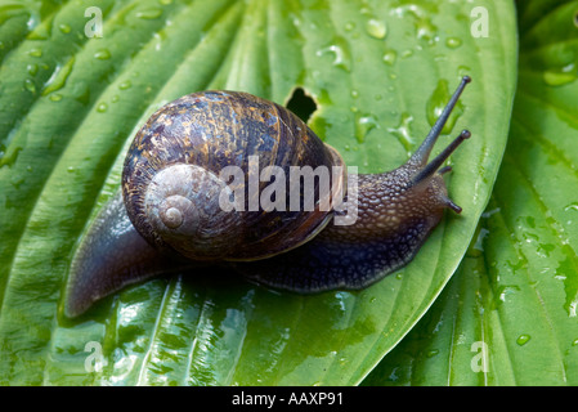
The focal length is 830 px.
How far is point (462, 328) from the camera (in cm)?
11.8
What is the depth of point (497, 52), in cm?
13.0
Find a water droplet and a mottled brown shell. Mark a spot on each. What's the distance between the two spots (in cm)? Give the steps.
Water droplet: at (440, 106), depth ≈ 12.9 cm
Mottled brown shell: at (200, 164), depth ≈ 11.5 cm
Offset in the image plane ≈ 3.7 cm
Depth offset = 12.9 − 11.5 = 1.4 cm
Distance = √(offset in the image plane² + depth offset²) = √(3.7² + 1.4²) = 4.0 cm
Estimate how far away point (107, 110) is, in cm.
13.1
